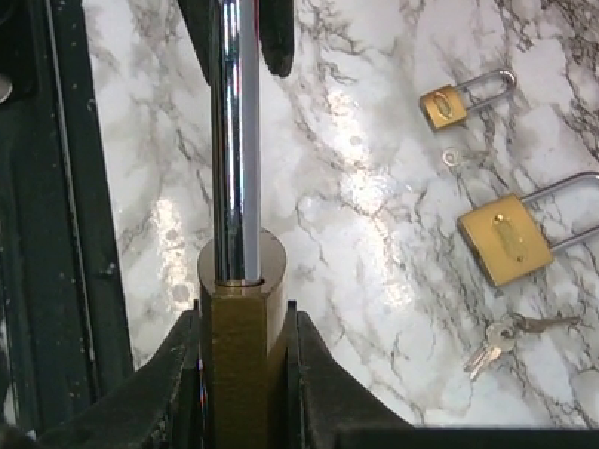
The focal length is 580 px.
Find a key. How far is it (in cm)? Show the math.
Location: (500, 334)
Edge pixels: (464, 368), (513, 325)
Apparent size = sqrt((513 - 464)**2 + (368 - 325)**2) = 65 px
Actual size ~ 4.6 cm
Distance = focal length * actual size / apparent size = 580 * 4.6 / 65 = 41.0 cm
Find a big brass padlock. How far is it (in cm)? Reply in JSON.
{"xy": [243, 304], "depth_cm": 9.0}
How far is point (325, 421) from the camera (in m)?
0.080
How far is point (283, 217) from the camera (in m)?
0.454
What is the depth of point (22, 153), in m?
0.498
